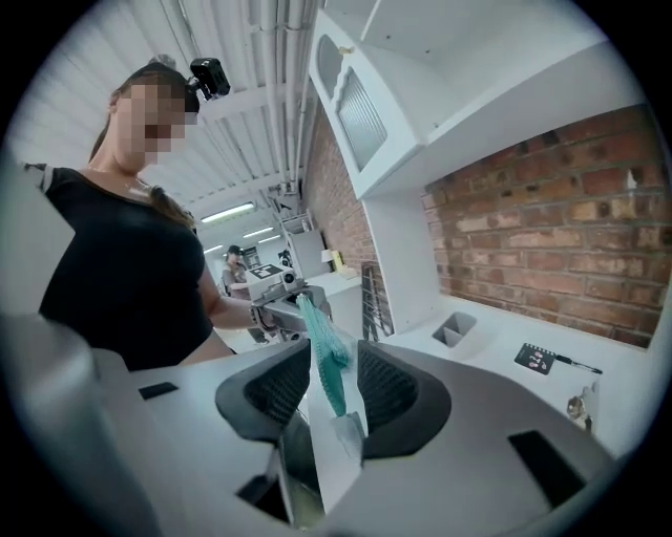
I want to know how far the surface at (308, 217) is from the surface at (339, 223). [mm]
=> About 1638 mm apart.
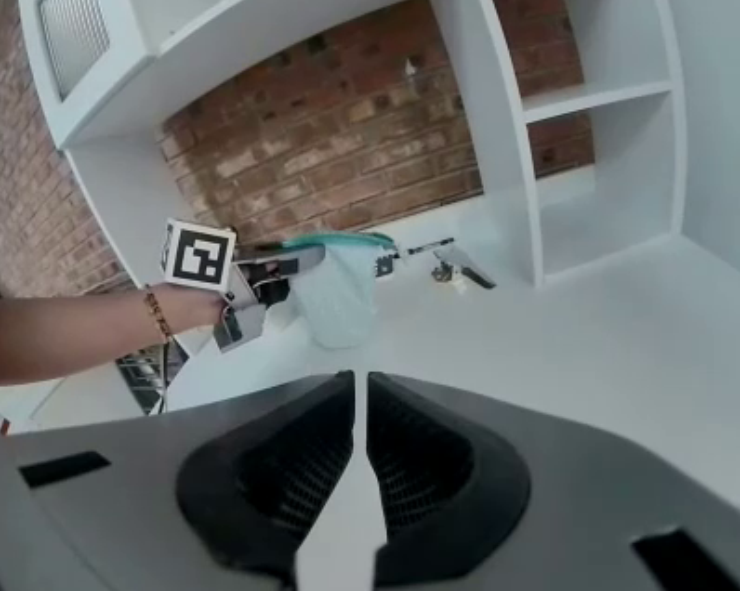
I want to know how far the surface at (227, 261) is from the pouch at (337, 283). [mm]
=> About 166 mm apart.
